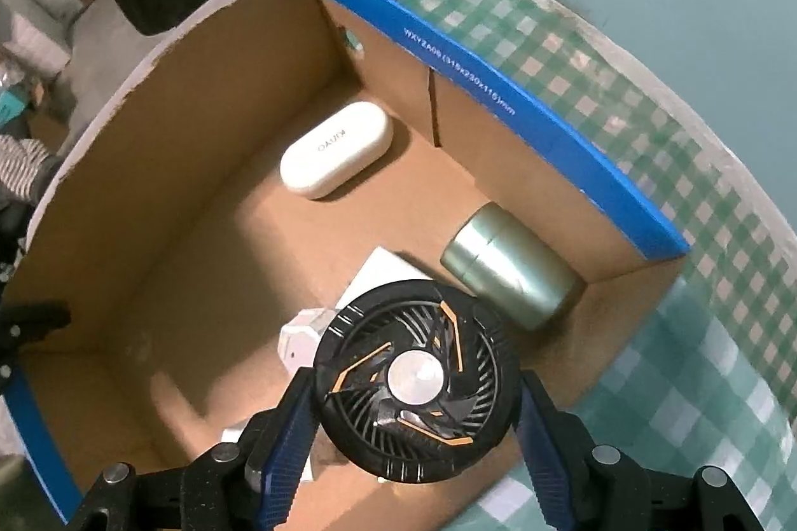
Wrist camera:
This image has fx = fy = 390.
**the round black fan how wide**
around 2.2 in

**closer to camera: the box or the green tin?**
the green tin

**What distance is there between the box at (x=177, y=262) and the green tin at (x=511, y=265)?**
around 8.6 in

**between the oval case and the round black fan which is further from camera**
the oval case

